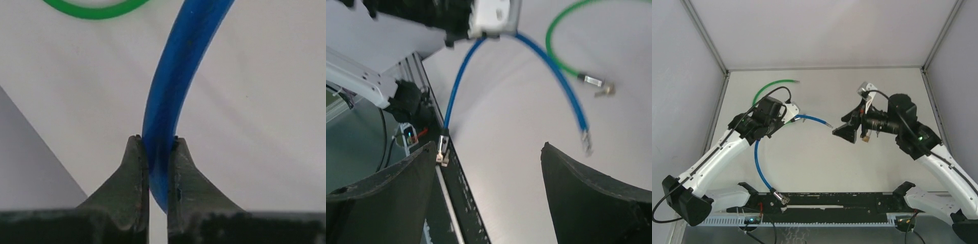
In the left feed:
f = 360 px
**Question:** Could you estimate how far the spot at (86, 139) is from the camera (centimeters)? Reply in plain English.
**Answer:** The spot at (86, 139) has a depth from the camera of 46.3 centimeters.

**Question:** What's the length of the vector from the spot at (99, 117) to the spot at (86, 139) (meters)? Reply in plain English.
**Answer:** Measured point to point, the spot at (99, 117) and the spot at (86, 139) are 0.045 meters apart.

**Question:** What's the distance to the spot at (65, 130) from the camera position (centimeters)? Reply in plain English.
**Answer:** The distance between the lens and the spot at (65, 130) is 47.7 centimeters.

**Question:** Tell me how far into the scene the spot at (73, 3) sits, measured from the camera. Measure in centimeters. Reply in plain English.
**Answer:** The camera is separated from the spot at (73, 3) by 38.9 centimeters.

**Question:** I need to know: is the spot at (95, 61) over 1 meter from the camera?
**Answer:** no

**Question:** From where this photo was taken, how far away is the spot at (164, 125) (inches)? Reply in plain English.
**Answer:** In camera coordinates, the spot at (164, 125) has a depth of 4.7 inches.

